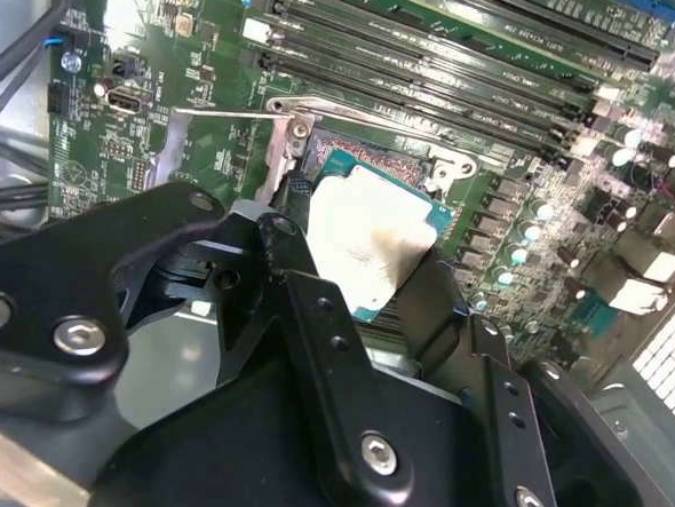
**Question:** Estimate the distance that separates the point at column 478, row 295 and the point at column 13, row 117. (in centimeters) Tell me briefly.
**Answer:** ~25.4 centimeters

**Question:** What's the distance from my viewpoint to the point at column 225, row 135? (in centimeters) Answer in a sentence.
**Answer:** I'd estimate 20.8 centimeters.

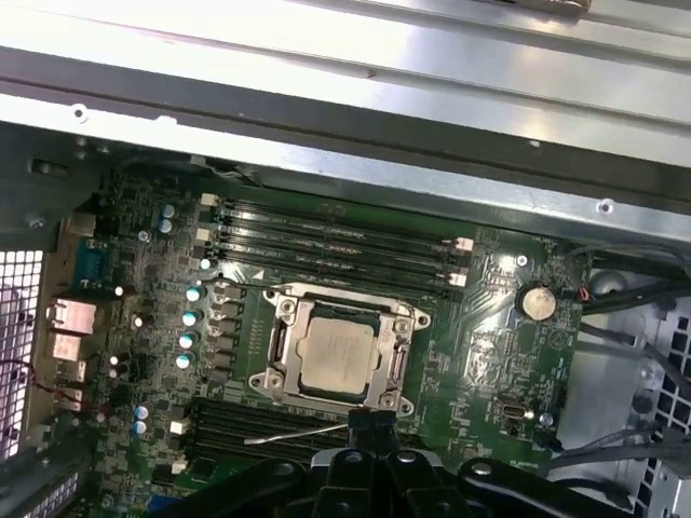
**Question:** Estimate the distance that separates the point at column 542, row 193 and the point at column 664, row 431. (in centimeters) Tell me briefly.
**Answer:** ~24.2 centimeters

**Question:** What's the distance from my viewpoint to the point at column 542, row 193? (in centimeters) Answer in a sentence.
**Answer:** I'd estimate 11.0 centimeters.

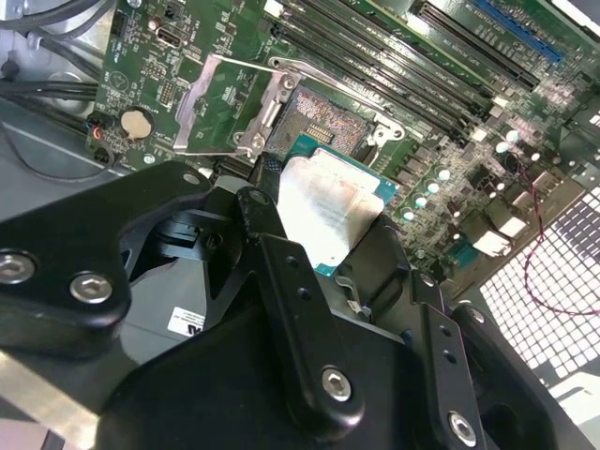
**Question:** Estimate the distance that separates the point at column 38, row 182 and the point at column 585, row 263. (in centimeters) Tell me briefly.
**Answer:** ~33.8 centimeters

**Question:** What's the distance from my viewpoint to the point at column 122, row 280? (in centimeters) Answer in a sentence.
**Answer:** I'd estimate 6.4 centimeters.

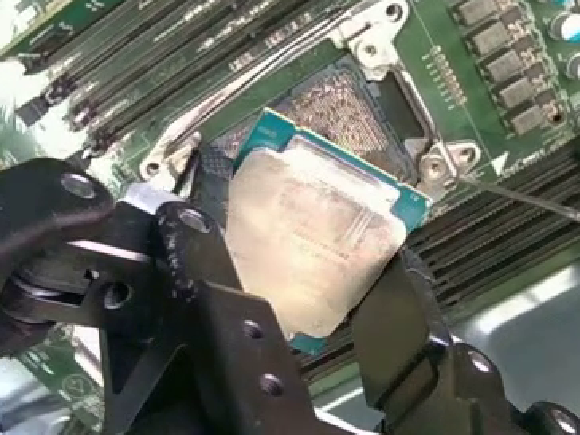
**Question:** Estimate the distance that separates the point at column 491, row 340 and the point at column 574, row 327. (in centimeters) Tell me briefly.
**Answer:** ~3.0 centimeters

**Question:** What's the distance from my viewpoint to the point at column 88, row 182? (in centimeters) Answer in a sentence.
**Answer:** I'd estimate 10.5 centimeters.

